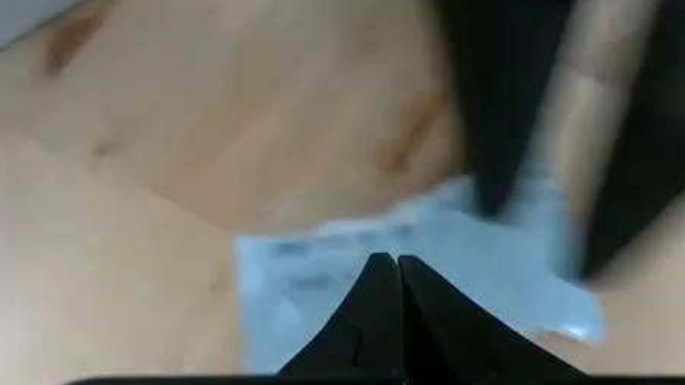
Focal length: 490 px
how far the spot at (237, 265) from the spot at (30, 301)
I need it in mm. 59 mm
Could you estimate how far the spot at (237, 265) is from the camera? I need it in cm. 14 cm
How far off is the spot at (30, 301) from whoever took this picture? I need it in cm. 14 cm
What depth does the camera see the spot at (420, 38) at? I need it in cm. 17 cm
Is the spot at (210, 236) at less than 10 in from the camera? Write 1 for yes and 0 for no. 1
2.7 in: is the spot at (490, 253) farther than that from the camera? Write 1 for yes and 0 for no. 1
